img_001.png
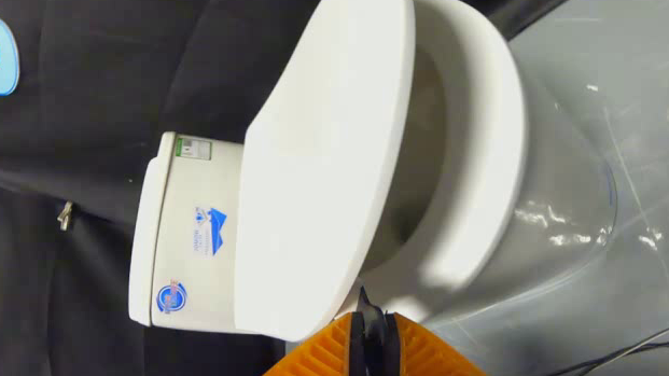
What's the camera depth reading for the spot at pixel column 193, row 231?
Looks like 21.2 inches.

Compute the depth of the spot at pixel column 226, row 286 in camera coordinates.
Looks like 20.6 inches.

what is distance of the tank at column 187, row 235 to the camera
It's 20.9 inches away.

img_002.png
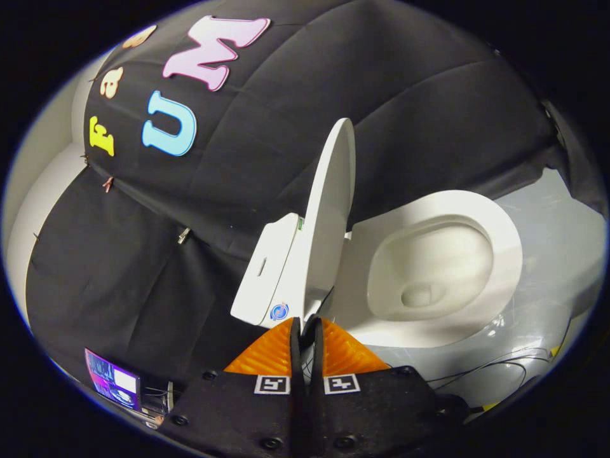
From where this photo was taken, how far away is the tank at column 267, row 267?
About 22.7 inches.

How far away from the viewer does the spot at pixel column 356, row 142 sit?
About 23.8 inches.

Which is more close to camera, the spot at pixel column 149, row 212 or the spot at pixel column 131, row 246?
Should be the spot at pixel column 131, row 246.

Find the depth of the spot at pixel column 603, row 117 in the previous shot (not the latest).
Somewhere near 17.6 inches.

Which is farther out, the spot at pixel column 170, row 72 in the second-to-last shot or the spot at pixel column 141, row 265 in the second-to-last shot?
The spot at pixel column 170, row 72 in the second-to-last shot is more distant.

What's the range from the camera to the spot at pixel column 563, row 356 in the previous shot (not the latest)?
17.4 inches, roughly.

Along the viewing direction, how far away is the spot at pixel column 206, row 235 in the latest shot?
I'd estimate 48.4 inches.

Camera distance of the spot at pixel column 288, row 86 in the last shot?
The depth is 18.6 inches.

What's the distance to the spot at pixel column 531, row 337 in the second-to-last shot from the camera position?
The depth is 20.0 inches.

